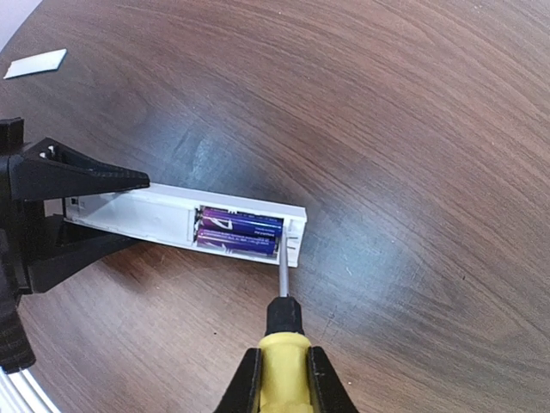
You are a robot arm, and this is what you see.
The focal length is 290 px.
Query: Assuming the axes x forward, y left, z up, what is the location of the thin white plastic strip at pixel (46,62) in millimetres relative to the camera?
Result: (253, 291, 178)
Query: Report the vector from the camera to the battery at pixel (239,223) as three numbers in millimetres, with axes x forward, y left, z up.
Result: (152, 21, -10)
